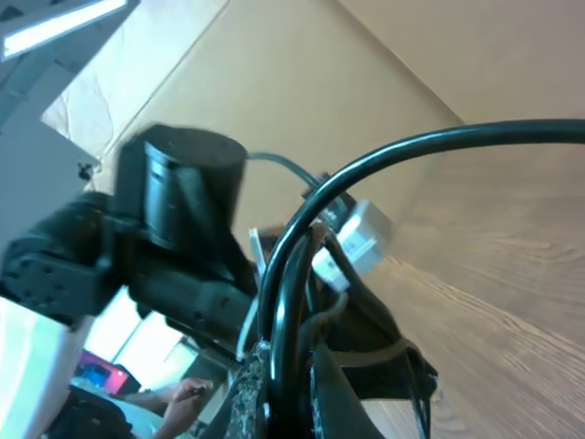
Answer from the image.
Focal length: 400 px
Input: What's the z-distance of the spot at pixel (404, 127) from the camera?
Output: 104.6 cm
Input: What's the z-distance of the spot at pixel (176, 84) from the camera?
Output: 94.6 cm
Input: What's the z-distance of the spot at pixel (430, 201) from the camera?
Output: 94.0 cm
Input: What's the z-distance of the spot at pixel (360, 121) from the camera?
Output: 103.0 cm
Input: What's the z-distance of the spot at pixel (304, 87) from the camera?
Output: 99.9 cm
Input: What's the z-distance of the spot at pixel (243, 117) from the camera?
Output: 98.4 cm
